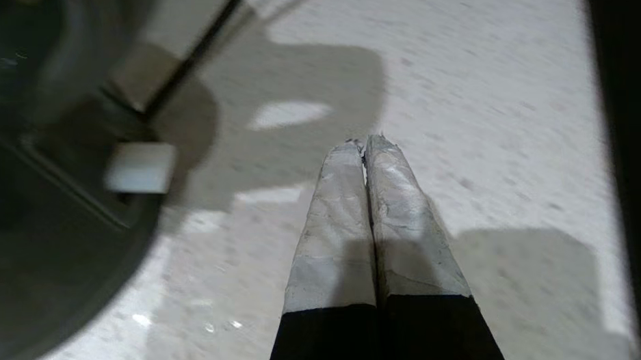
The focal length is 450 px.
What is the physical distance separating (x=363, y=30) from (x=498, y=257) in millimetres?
147

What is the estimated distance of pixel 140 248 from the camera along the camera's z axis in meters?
0.185

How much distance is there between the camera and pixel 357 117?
0.221 m

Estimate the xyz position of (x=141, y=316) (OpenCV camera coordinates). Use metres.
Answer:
(-0.072, 0.055, 0.178)

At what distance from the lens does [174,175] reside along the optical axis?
0.696ft

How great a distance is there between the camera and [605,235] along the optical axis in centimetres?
18.0

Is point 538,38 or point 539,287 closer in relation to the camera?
point 539,287

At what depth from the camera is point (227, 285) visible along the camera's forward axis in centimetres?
18.2

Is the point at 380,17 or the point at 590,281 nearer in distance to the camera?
the point at 590,281

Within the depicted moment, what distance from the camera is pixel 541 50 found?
23.4cm

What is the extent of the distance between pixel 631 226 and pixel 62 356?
9.14 inches

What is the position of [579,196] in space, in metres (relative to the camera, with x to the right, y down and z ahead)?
(0.112, 0.007, 0.190)

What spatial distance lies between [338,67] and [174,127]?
92 millimetres

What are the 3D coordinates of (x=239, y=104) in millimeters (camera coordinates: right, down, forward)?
(-42, -40, 233)

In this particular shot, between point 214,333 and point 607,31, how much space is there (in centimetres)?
24.4

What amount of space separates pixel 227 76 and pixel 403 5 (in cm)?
11.1

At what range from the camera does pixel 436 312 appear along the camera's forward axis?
0.255ft

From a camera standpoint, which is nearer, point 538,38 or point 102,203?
point 102,203

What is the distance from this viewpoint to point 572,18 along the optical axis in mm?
243

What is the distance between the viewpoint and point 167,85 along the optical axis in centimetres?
23.4

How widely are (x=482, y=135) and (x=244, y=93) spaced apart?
123 mm
